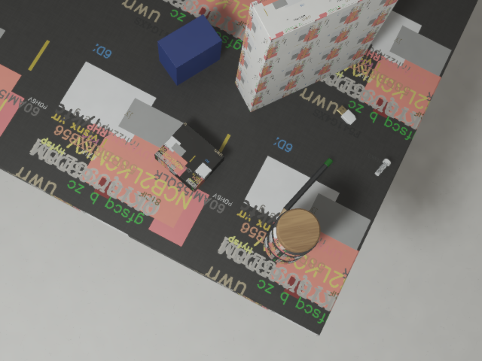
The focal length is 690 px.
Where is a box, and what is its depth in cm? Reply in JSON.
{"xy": [189, 157], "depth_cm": 104.9}
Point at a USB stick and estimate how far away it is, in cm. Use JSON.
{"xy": [346, 115], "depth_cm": 110.4}
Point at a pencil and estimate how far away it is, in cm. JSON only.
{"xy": [306, 186], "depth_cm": 107.3}
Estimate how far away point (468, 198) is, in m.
1.899
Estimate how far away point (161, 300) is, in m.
1.773
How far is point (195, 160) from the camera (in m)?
1.048
